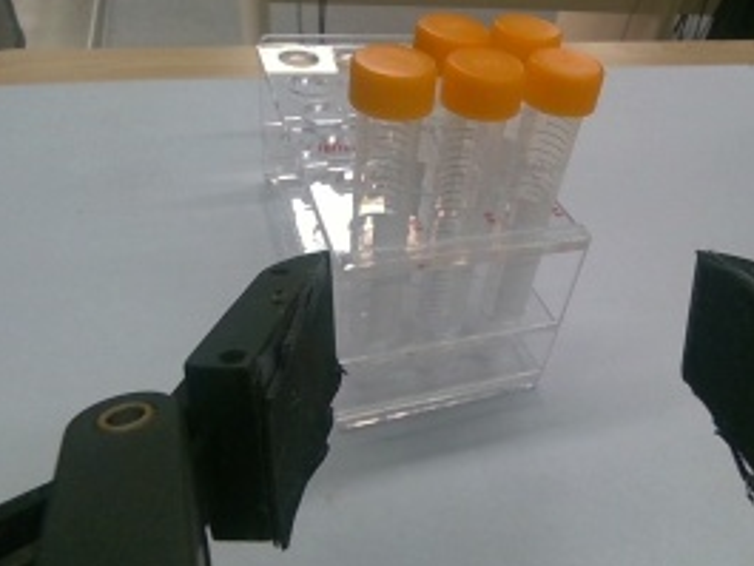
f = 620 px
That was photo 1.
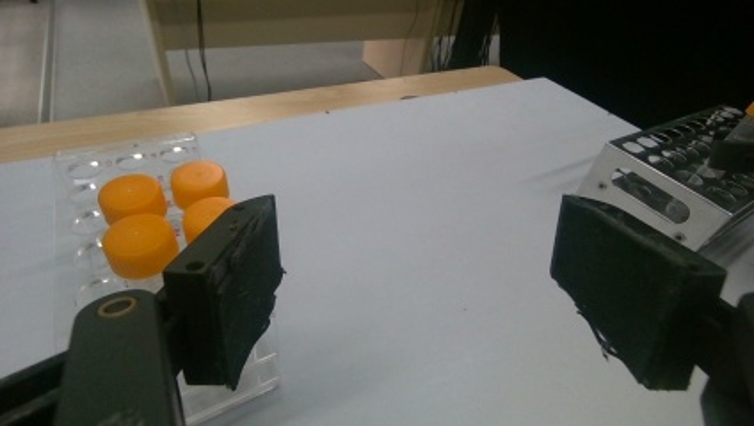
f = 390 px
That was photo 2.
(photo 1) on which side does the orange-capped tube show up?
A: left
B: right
B: right
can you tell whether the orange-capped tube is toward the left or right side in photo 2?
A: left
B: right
A: left
